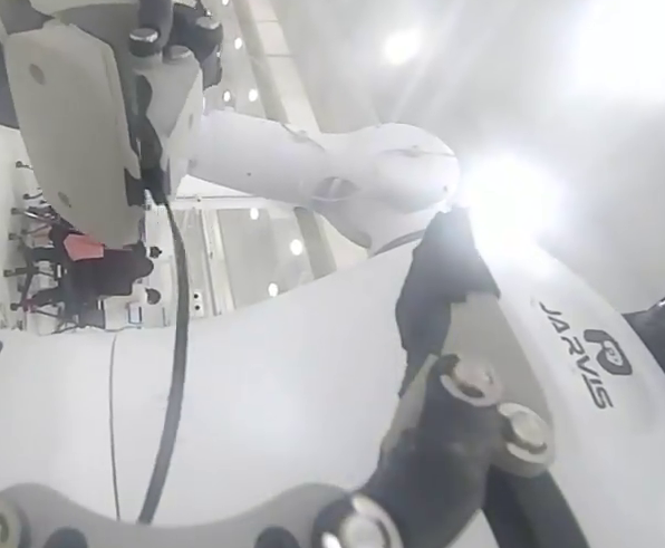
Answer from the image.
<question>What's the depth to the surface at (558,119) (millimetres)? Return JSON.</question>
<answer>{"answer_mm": 4437}</answer>
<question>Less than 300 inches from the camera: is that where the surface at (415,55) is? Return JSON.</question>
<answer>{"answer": true}</answer>
